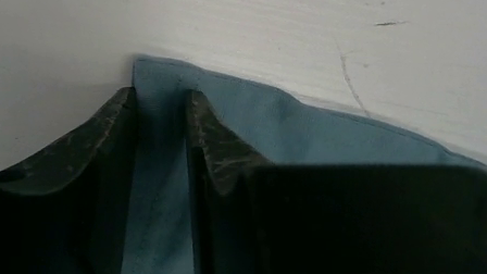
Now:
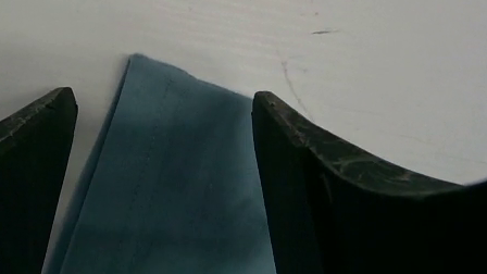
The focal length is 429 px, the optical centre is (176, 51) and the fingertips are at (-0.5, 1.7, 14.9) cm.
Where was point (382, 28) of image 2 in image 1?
[454, 19]
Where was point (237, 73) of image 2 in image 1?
[292, 68]
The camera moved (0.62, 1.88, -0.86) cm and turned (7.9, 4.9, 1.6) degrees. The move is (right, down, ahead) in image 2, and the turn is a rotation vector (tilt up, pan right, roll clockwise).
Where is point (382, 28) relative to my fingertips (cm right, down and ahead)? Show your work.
In image 1: (454, 19)
Lens distortion: small
Without the rotation = (454, 19) rotated by (-7.9, -4.9, -1.6) degrees = (404, 72)
Parallax in y = 72 - 28 = 44 px
Pixels from centre = 72 - 51 = 21 px
Depth = (focal length × move down - pixels from centre × move ahead) / parallax = (429 × 1.88 - 21 × (-0.86)) / 44 = (806.52 - (-18.06)) / 44 = 824.58 / 44 = 18.7 cm
Right of the camera = (x - centre x) × depth / focal length = (382 - 176) × 18.7 / 429 = 9.0 cm
Down from the camera = (y - centre y) × depth / focal length = (28 - 51) × 18.7 / 429 = -1.0 cm
From the fingertips = (right, down, depth) - fingertips = (9.0, -1.0, 18.7) - (-0.5, 1.7, 14.9) = (9.5, -2.7, 3.8) cm
Between the fingers? no
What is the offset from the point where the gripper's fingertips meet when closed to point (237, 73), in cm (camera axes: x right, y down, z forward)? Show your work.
In image 1: (292, 68)
Lens distortion: small
Without the rotation = (292, 68) rotated by (-7.9, -4.9, -1.6) degrees = (256, 124)
Parallax in y = 124 - 73 = 51 px
Pixels from centre = 124 - 51 = 73 px
Depth = (focal length × move down - pixels from centre × move ahead) / parallax = (429 × 1.88 - 73 × (-0.86)) / 51 = (806.52 - (-62.78)) / 51 = 869.3 / 51 = 17.0 cm
Right of the camera = (x - centre x) × depth / focal length = (237 - 176) × 17.0 / 429 = 2.4 cm
Down from the camera = (y - centre y) × depth / focal length = (73 - 51) × 17.0 / 429 = 0.9 cm
From the fingertips = (right, down, depth) - fingertips = (2.4, 0.9, 17.0) - (-0.5, 1.7, 14.9) = (2.9, -0.8, 2.1) cm
Between the fingers? no
